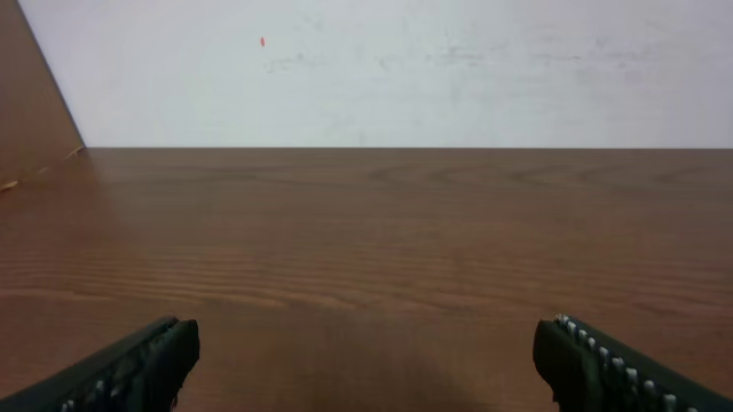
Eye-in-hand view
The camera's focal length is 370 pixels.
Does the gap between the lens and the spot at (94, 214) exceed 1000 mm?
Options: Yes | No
No
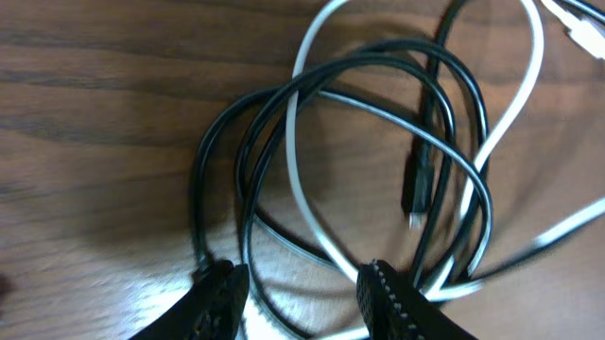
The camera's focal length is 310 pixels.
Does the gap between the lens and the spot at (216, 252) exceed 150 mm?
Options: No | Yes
No
